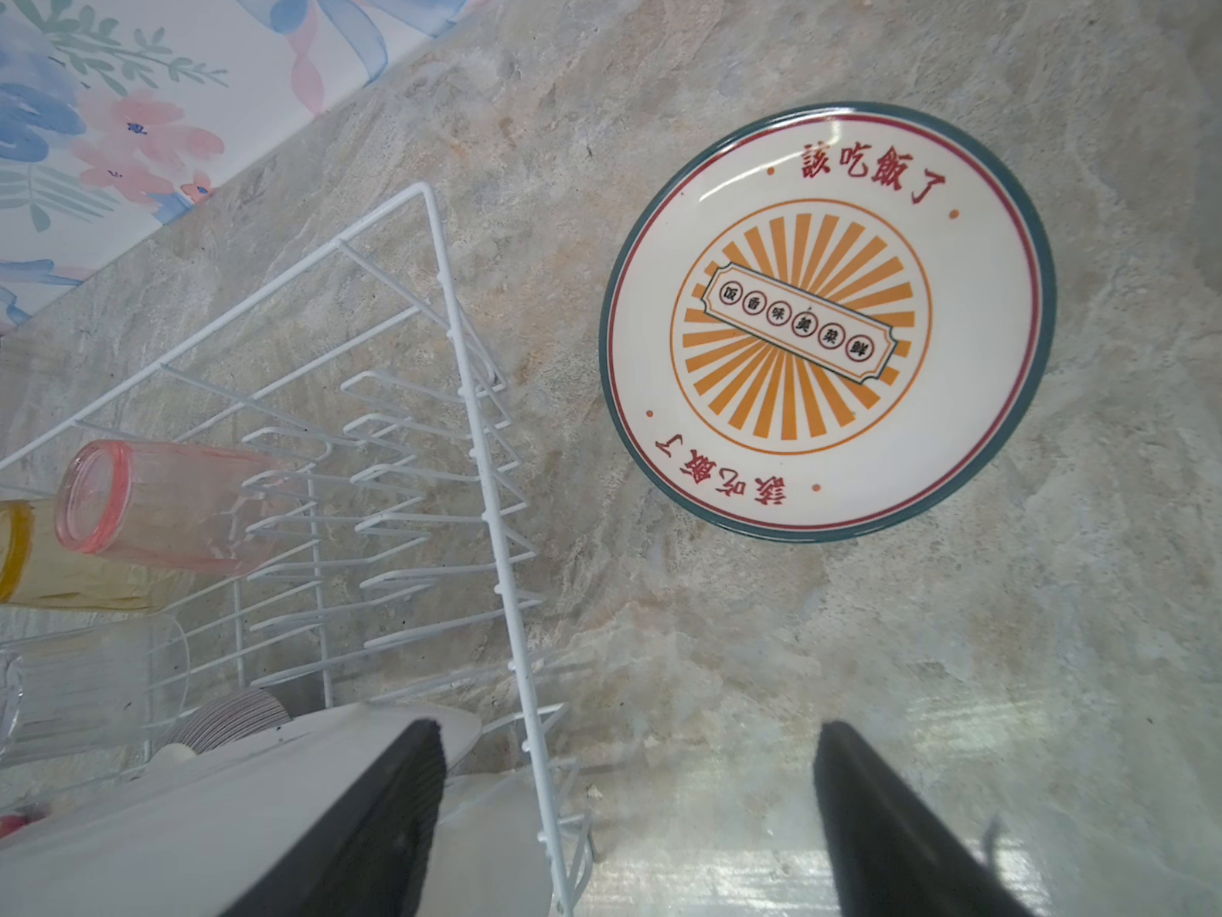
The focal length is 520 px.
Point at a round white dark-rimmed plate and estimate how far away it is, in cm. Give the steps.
Position in the image: (830, 309)
Edges: (678, 173), (976, 470)
Apparent size = sqrt((976 - 678)^2 + (470 - 173)^2) = 421 px
Real size ≈ 19.8 cm
Depth = focal length * real size / apparent size = 520 * 19.8 / 421 = 24.5 cm
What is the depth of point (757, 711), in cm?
25.6
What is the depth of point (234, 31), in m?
0.422
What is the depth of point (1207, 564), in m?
0.203
